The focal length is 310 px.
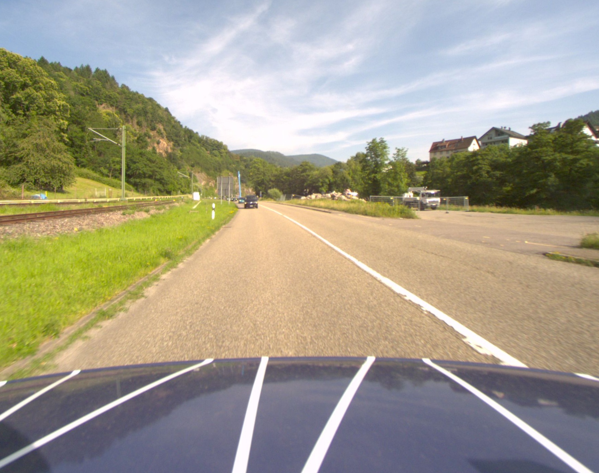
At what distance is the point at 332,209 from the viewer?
32660mm

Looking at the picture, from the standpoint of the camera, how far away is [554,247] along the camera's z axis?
11.1 meters

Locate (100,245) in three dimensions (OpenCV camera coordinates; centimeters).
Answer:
(-605, 29, 895)

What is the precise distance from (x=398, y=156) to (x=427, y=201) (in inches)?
657

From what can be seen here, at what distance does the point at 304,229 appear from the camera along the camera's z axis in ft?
52.9

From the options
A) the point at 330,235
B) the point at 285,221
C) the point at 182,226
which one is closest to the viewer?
the point at 330,235

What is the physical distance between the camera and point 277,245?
1102 centimetres

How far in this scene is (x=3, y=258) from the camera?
642cm

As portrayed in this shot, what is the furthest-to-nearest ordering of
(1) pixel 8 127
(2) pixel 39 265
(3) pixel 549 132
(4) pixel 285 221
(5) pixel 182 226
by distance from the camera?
1. (3) pixel 549 132
2. (1) pixel 8 127
3. (4) pixel 285 221
4. (5) pixel 182 226
5. (2) pixel 39 265

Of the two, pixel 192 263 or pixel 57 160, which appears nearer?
pixel 192 263

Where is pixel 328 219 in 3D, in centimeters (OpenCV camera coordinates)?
(192, -132, 2297)

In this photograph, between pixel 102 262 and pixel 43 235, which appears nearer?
pixel 102 262

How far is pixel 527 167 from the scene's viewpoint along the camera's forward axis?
7732cm

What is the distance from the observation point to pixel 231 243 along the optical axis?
11.5 meters

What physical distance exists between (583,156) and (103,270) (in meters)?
93.1

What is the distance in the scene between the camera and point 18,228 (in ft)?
29.7

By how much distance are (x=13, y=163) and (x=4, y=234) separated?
60761 mm

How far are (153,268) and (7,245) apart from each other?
13.4ft

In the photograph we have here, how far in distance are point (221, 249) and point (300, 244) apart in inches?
109

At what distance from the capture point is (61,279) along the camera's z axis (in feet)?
17.9

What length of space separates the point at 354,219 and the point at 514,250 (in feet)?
43.1

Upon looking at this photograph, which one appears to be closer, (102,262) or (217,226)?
(102,262)

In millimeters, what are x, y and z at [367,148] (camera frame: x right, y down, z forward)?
(14906, -20186, 71423)
